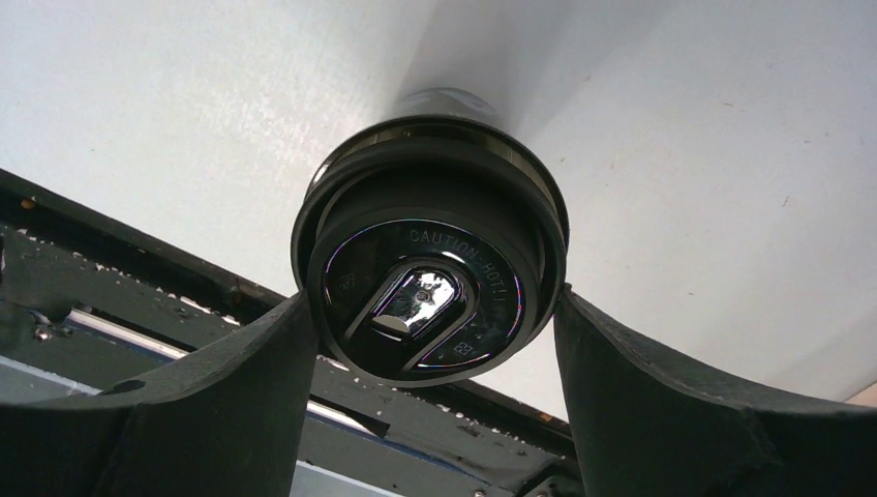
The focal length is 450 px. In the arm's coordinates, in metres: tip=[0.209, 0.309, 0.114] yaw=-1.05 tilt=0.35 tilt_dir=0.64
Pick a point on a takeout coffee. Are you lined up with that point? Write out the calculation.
Takeout coffee: at (429, 281)
Spot straight below the gripper: (437, 299)
Gap right in the picture ≈ -0.001 m
Gap up in the picture ≈ 0.016 m
Picture right, in the arm's axes = (cos(yaw), sin(yaw)) = (cos(-1.05), sin(-1.05)) = (0.498, -0.867)
Picture up, in the arm's axes = (-sin(yaw), cos(yaw)) = (0.867, 0.498)
Move = gap right × picture right + gap up × picture up = -0.001 × (0.498, -0.867) + 0.016 × (0.867, 0.498) = (0.013, 0.009) m
New position = tip + move = (0.209, 0.309) + (0.013, 0.009) = (0.222, 0.318) m
Length of the move = √(0.013² + 0.009²) = 0.016 m
Lined up (within 0.02 m)? 0.016 < 0.02, so yes
